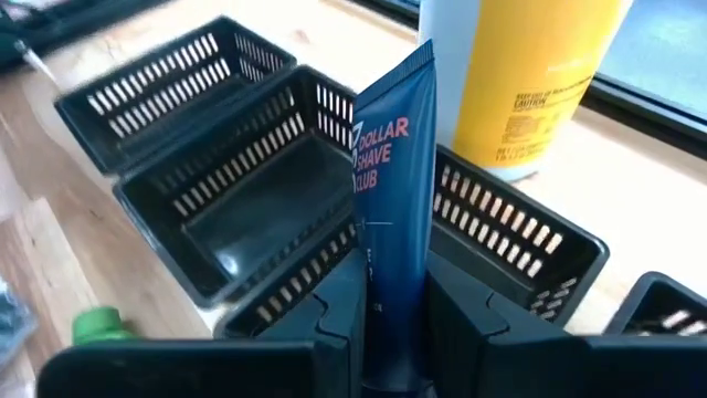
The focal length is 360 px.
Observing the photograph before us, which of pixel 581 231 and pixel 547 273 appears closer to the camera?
pixel 581 231

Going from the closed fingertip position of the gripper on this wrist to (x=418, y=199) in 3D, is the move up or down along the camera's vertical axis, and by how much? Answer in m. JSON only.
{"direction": "up", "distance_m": 0.019}

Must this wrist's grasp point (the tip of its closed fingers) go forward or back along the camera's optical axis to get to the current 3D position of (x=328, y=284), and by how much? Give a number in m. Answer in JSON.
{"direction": "back", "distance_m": 0.031}

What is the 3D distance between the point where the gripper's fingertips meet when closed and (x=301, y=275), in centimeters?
8.6

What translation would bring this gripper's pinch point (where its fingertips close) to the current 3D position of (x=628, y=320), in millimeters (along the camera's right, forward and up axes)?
(99, 37, -31)

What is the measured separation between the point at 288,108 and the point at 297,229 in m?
0.095

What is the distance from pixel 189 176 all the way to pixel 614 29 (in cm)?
26.0

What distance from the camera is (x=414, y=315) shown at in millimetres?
85

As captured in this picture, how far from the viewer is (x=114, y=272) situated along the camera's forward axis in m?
0.242

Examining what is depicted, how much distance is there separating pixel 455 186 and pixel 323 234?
0.282ft

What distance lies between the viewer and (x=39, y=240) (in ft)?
0.861

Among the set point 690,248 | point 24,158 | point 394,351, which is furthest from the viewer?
point 24,158

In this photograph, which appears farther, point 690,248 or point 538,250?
point 690,248

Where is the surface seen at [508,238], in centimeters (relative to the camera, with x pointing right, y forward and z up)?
(8.4, 20.4, -2.2)

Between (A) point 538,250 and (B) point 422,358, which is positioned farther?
(A) point 538,250

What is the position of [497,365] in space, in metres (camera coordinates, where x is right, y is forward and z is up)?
(0.021, 0.055, -0.025)

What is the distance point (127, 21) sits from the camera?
44.1cm

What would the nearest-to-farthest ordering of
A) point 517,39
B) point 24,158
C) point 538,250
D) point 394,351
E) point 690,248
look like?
point 394,351 → point 517,39 → point 538,250 → point 690,248 → point 24,158

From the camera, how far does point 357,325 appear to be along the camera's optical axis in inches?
2.74

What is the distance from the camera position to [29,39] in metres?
0.394

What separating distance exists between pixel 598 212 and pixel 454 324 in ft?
0.705

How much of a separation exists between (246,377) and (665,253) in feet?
0.871

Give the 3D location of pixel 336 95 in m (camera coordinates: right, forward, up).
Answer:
(-0.018, 0.259, 0.075)

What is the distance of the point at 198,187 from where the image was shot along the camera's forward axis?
251 millimetres

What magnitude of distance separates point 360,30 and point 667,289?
1.143 feet

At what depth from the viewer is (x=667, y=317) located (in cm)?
16.0

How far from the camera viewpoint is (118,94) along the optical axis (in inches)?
11.55
